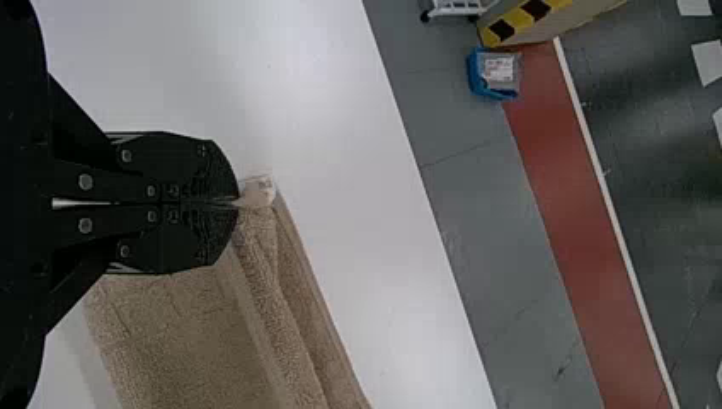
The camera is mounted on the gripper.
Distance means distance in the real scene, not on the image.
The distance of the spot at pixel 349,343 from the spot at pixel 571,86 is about 280 cm.
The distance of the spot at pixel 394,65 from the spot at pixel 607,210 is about 194 cm.
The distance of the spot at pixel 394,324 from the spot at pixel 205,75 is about 29 cm.
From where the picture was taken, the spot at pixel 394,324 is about 37 cm away.
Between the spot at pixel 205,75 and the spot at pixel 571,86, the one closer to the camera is the spot at pixel 205,75.
